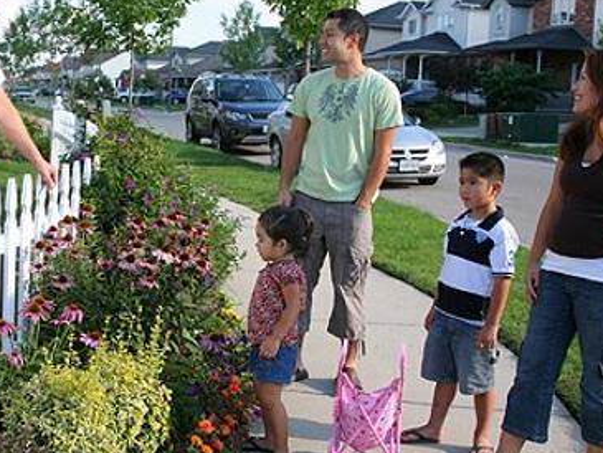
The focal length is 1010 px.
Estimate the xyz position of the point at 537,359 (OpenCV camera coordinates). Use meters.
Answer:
(0.92, 0.52, 4.09)

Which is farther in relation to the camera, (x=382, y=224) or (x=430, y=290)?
(x=382, y=224)

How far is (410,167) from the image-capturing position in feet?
51.9

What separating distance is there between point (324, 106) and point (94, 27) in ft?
74.2

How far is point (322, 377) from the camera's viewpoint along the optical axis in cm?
545

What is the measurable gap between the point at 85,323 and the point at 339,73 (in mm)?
1689

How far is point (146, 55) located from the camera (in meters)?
28.1

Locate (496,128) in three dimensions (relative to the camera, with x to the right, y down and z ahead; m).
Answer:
(5.90, -3.00, 31.53)

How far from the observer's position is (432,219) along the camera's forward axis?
1190 centimetres

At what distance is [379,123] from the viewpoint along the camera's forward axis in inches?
187

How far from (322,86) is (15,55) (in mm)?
60968

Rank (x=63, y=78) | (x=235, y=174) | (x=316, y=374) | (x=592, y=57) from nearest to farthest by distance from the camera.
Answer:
1. (x=592, y=57)
2. (x=316, y=374)
3. (x=235, y=174)
4. (x=63, y=78)

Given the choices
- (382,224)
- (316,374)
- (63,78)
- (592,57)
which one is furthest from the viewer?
(63,78)

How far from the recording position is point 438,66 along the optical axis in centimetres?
5159

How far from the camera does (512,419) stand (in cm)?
413

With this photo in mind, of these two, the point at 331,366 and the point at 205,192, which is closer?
the point at 331,366

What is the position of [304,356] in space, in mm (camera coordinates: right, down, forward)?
(16, 739, 5803)

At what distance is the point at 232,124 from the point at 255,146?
67.5 inches

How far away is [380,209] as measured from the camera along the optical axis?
1238 centimetres

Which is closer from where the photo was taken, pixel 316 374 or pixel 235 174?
pixel 316 374

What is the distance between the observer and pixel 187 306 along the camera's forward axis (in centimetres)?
444

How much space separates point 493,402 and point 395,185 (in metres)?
11.8

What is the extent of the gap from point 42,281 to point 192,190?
2905 mm
